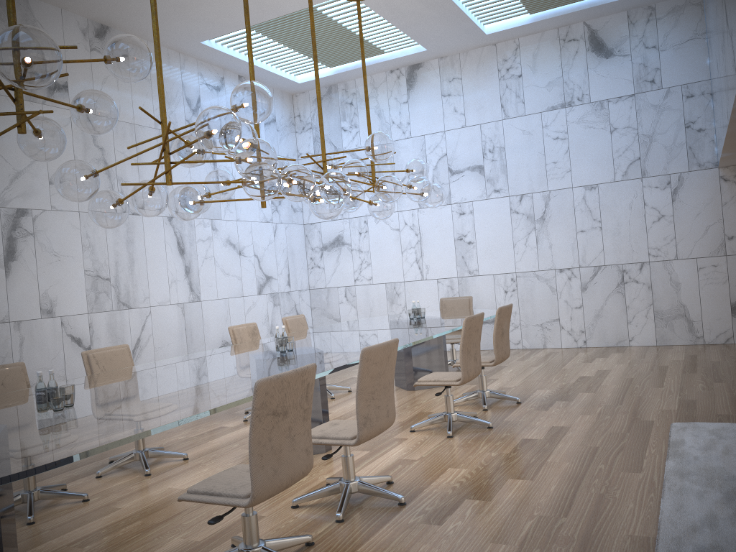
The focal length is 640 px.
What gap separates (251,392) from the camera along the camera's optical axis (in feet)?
11.3

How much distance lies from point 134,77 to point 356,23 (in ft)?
20.2

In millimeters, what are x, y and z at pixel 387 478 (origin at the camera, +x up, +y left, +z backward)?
(-1354, -132, -4265)

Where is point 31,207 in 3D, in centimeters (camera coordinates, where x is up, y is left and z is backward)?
(78, 382, -725)

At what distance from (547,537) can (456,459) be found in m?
1.49

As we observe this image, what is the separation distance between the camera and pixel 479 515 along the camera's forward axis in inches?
142

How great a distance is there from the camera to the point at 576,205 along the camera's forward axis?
991cm

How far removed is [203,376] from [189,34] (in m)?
6.35

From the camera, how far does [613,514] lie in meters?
3.45

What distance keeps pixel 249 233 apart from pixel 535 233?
15.4ft

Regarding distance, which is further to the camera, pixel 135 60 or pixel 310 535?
pixel 135 60

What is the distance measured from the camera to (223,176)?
221 inches

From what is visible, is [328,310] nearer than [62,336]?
No

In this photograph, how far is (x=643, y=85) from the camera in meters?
9.40

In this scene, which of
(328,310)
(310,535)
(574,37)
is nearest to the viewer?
(310,535)

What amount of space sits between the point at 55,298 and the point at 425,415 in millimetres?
4502

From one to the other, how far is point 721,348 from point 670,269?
4.38ft

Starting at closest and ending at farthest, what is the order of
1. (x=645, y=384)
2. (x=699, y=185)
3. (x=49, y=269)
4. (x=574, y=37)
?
(x=645, y=384) < (x=49, y=269) < (x=699, y=185) < (x=574, y=37)

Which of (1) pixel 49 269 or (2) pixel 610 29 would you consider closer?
(1) pixel 49 269

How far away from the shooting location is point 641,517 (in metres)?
3.38

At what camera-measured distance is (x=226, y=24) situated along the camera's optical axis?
871cm

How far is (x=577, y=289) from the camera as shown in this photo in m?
9.95

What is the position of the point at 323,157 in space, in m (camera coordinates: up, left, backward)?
(1.16, 0.44, -6.21)
